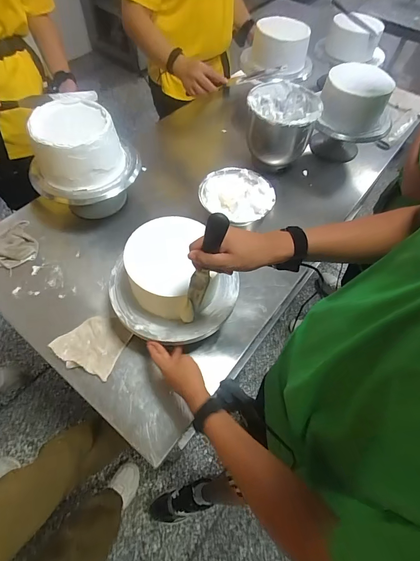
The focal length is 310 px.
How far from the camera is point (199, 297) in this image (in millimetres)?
574

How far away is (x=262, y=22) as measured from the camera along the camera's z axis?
1069 mm

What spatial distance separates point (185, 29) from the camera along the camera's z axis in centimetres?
110.7

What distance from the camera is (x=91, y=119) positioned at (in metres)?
0.763

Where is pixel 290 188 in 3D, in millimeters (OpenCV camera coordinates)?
(272, -310, 1061)

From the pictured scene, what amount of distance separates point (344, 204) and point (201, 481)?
112.4 cm

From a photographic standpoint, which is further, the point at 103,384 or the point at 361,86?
the point at 361,86

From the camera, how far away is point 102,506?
3.616 feet

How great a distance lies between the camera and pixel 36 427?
1307 millimetres

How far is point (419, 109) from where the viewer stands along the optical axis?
50.86 inches

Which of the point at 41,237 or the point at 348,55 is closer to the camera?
the point at 41,237

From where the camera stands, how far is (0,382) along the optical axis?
1.334 metres

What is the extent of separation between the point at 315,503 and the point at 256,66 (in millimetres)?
1388

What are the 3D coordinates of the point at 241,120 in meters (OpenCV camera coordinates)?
(0.117, -0.600, 1.184)

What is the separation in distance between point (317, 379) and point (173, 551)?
1.166 metres

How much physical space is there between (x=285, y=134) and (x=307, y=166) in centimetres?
14.2

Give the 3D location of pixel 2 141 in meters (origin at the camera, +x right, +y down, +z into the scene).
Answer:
(-0.595, -0.398, 0.901)

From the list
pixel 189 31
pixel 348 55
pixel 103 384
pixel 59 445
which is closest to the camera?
pixel 103 384

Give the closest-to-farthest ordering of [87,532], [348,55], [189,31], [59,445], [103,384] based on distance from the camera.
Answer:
[103,384] → [59,445] → [87,532] → [189,31] → [348,55]

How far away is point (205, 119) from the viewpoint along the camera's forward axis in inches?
50.69

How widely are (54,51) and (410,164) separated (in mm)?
1035

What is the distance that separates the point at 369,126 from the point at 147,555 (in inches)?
64.66

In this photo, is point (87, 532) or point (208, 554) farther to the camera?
point (208, 554)
